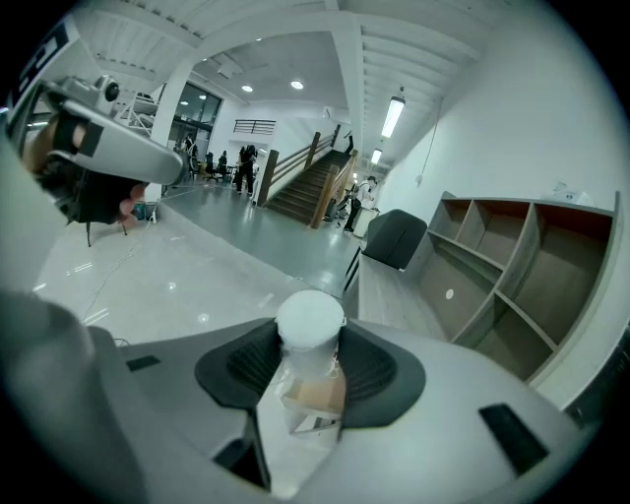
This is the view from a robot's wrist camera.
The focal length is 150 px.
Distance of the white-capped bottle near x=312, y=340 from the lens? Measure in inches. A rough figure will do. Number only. 3
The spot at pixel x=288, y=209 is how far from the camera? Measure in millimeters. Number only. 3289
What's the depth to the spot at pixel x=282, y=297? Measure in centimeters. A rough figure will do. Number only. 135
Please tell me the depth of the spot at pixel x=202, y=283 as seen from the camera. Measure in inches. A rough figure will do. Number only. 44
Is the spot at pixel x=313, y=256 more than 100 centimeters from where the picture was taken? yep
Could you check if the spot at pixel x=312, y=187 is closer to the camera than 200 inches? yep
